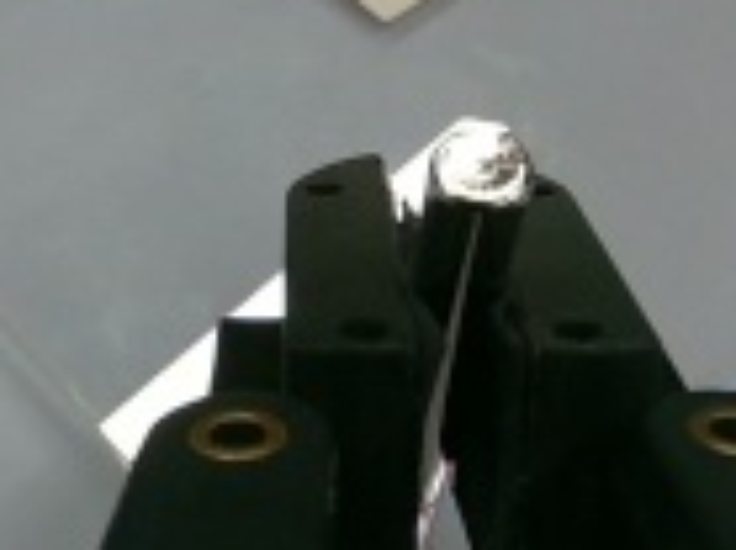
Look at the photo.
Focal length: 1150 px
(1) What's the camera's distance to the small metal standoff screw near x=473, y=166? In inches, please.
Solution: 3.6
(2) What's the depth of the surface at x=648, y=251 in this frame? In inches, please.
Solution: 6.2
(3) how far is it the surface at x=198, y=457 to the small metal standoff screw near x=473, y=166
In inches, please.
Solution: 1.4
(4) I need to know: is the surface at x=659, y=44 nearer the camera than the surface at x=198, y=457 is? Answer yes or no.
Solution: no
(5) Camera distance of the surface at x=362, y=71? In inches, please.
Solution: 6.9
